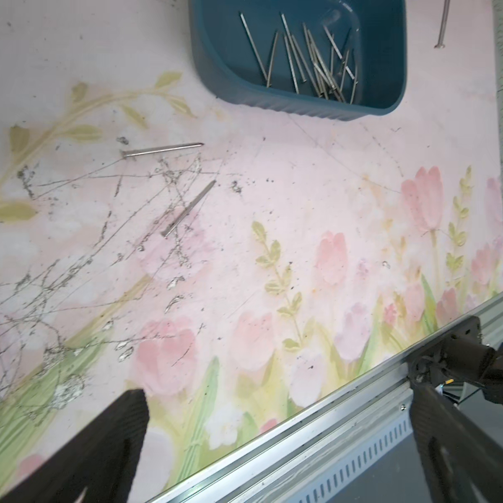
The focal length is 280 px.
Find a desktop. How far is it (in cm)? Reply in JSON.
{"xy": [316, 196], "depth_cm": 35.6}
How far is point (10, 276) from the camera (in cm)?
21.9
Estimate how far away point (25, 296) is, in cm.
22.3
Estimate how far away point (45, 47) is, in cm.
22.3
